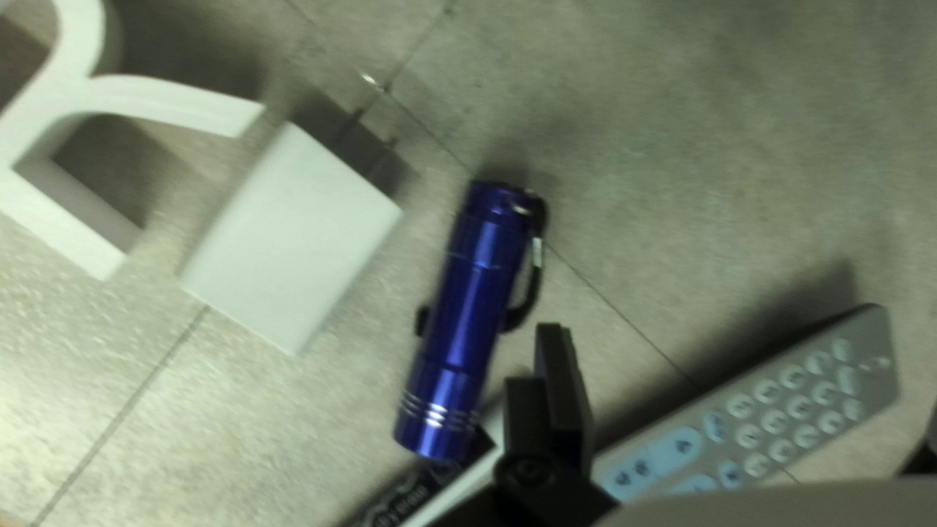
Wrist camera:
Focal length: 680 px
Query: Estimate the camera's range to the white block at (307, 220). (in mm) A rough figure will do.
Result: 181
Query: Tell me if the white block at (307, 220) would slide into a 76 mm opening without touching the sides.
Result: Yes.
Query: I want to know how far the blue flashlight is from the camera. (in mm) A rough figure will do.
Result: 201
